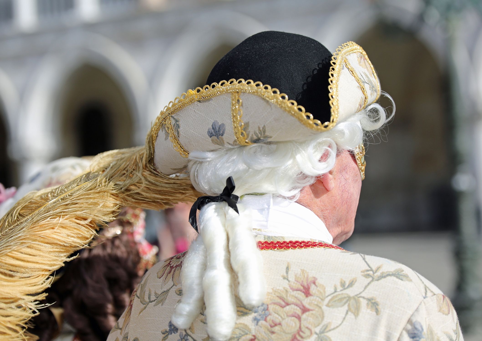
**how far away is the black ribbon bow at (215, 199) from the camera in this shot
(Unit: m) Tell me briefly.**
The camera is separated from the black ribbon bow at (215, 199) by 0.951 m.

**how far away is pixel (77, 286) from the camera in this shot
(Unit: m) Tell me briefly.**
The camera is separated from pixel (77, 286) by 1.347 m.

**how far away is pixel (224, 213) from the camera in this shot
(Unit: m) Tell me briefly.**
The camera is separated from pixel (224, 213) by 0.931 m.

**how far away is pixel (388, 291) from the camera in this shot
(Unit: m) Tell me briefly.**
The camera is separated from pixel (388, 291) by 0.865 m.

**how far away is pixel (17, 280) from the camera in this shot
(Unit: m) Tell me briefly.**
The camera is separated from pixel (17, 280) by 0.975 m.

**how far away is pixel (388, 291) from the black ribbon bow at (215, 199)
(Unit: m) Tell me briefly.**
distance from the black ribbon bow at (215, 199) to pixel (388, 291) is roughly 0.265 m

